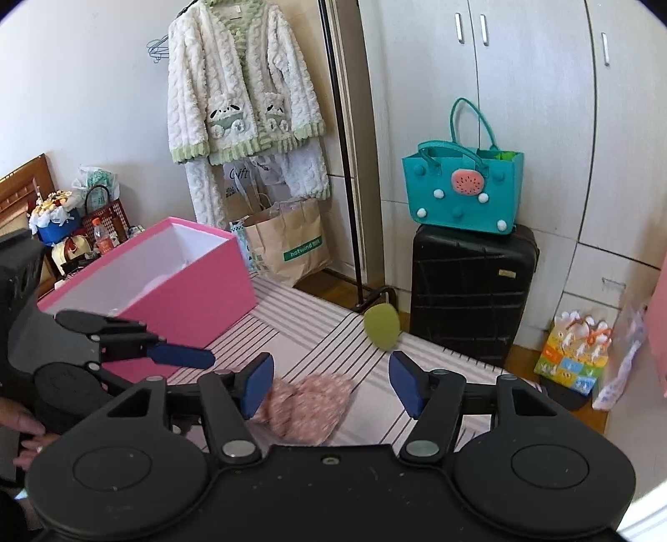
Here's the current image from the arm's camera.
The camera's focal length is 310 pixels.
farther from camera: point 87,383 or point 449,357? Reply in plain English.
Between point 87,383 and point 449,357, the one lying at greater depth is point 449,357.
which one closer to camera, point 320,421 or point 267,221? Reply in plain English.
In the depth comparison of point 320,421 and point 267,221, the closer one is point 320,421.
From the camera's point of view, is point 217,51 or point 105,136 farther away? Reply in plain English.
From the camera's viewpoint, the farther of point 105,136 and point 217,51 is point 105,136.
